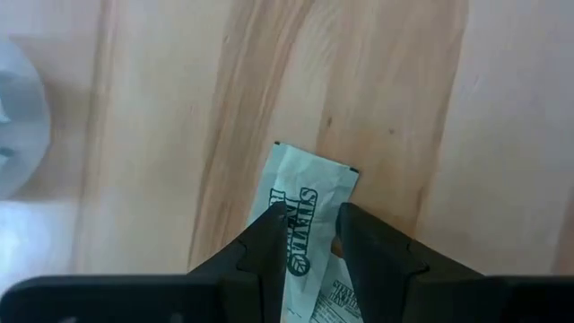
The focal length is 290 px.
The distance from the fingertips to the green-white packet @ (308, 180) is 14 millimeters.
